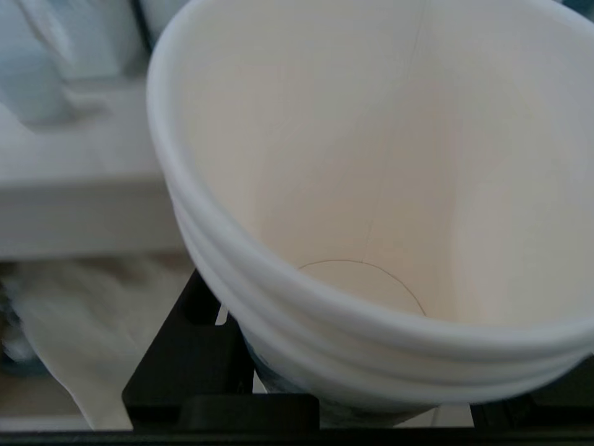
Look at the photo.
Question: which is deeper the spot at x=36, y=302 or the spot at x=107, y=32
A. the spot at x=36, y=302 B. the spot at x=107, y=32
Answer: A. the spot at x=36, y=302

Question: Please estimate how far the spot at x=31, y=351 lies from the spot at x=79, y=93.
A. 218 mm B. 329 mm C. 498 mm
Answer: C. 498 mm

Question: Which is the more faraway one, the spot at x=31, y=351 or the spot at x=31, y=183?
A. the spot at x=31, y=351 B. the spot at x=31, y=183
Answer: A. the spot at x=31, y=351

